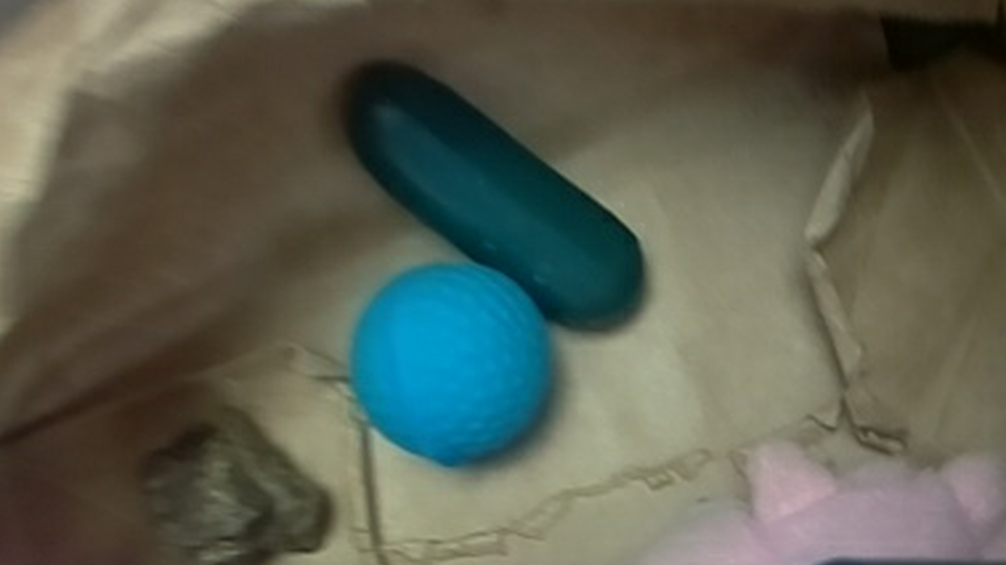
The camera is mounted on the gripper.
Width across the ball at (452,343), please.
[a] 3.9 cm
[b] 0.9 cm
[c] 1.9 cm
a
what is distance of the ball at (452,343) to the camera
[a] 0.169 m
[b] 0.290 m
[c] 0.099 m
a
